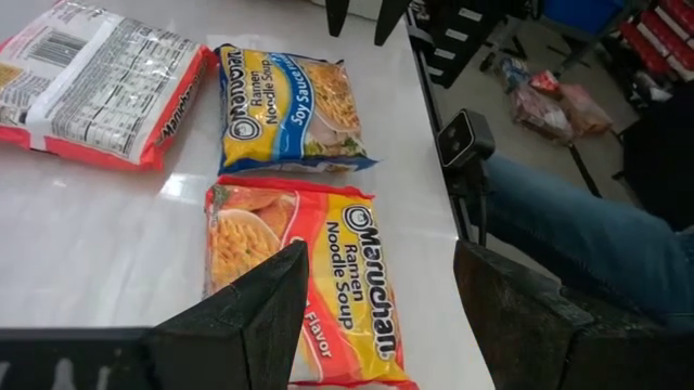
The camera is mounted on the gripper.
Question: Estimate the distance from the camera to the point at (x=159, y=166). Give it in m. Just the number.
Answer: 0.230

Question: Say how far the point at (x=411, y=325) is from the point at (x=159, y=166). Give it in m. Just the number.
Answer: 0.198

Question: How far is it from the point at (x=117, y=72) over to the point at (x=89, y=117) (m)? Just the number.
Answer: 0.045

Question: Which one is deeper in the image, the point at (x=540, y=154) or the point at (x=117, y=72)?
Answer: point at (x=540, y=154)

Question: How far back from the lens is the point at (x=423, y=369) (m)? Just the number.
Answer: 0.222

Question: How distant is the point at (x=540, y=154) from the point at (x=423, y=369) (m)? Just the number.
Answer: 2.019

Question: Distance from camera to the point at (x=411, y=325): does it exceed 0.18 m?
Answer: Yep

Question: What distance is the point at (x=219, y=133) from the camera at (m)? Just the number.
Answer: 0.272

